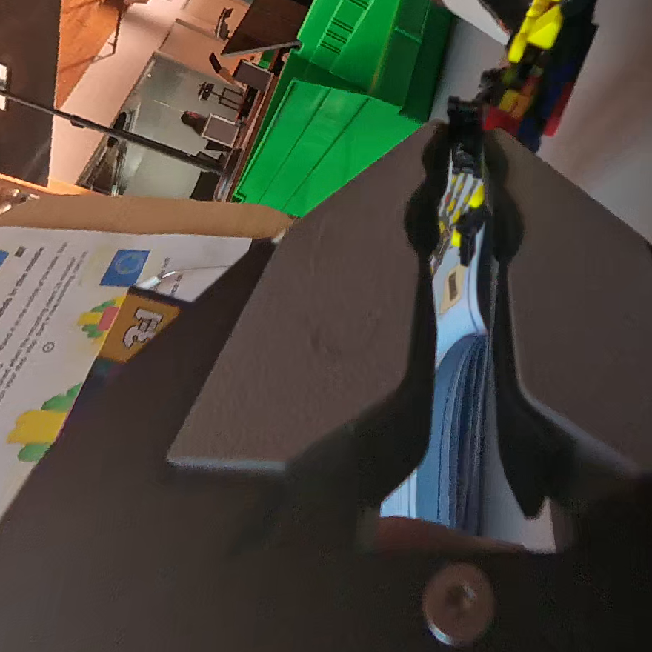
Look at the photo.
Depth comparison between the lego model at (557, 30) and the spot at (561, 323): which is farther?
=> the lego model at (557, 30)
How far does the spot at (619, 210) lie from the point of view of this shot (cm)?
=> 18.3 centimetres
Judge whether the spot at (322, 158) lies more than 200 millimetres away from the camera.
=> yep
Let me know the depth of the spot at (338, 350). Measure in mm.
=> 82 millimetres
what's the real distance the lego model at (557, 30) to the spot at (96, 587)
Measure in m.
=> 0.125 metres
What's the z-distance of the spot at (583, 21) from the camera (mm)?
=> 128 millimetres
